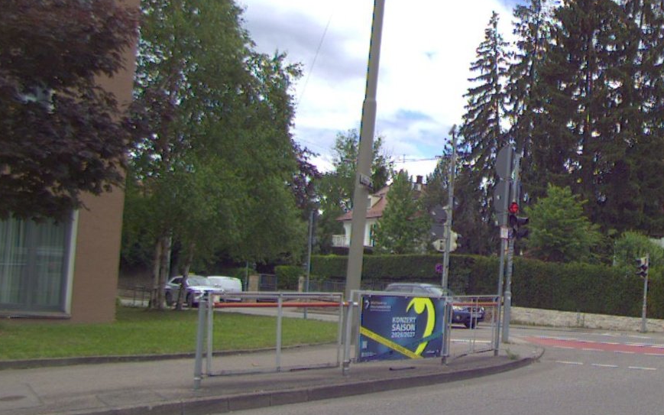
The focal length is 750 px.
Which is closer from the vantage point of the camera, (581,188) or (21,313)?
(21,313)

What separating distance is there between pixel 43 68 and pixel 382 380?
7.42 m

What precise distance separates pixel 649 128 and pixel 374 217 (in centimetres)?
2468

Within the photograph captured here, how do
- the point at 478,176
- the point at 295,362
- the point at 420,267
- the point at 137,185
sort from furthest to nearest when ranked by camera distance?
the point at 478,176
the point at 420,267
the point at 137,185
the point at 295,362

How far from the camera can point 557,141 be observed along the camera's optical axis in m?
44.9

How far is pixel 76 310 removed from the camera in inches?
737

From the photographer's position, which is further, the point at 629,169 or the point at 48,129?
the point at 629,169

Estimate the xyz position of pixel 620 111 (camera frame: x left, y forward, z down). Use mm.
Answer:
(-17674, 44327, -5787)

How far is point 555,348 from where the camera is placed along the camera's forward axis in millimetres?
15126

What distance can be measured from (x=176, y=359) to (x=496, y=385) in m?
4.68

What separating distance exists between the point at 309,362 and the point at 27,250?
31.7 ft

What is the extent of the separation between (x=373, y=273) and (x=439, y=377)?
32339 mm

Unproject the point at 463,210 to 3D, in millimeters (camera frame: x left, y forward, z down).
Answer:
(-11098, 62772, 190)

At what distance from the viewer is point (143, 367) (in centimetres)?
1060

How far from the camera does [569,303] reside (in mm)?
34643

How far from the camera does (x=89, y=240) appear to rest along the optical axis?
18.9 meters

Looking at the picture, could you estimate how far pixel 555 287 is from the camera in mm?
35209

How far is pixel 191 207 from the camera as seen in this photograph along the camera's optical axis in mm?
20248

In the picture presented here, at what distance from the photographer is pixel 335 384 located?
932 centimetres

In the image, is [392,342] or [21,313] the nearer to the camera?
[392,342]

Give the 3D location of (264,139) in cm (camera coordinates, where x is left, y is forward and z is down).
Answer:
(203, 2528, -207)

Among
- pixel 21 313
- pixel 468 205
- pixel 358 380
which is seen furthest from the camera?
pixel 468 205

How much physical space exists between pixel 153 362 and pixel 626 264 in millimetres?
27347
